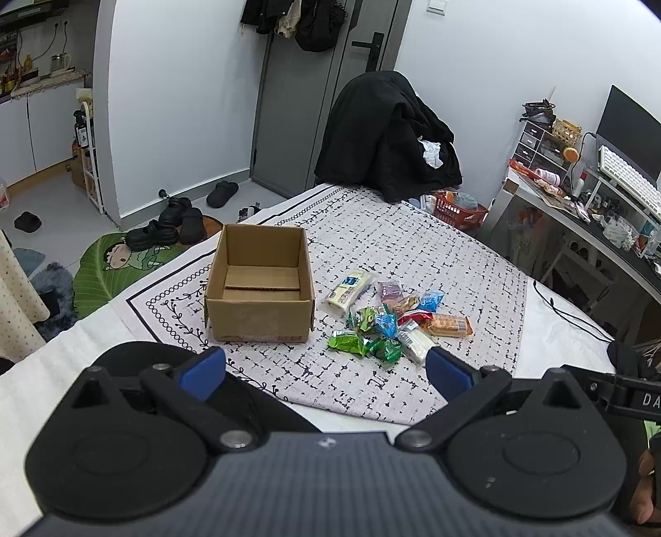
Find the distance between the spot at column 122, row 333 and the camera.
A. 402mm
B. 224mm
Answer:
A
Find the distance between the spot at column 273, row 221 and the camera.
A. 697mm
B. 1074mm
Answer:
A
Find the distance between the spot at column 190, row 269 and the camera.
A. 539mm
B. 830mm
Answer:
A
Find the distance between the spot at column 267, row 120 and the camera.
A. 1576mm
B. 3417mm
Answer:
A
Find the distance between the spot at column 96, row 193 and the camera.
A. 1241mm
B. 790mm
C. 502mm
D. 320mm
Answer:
A
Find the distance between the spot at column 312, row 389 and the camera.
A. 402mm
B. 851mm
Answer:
A
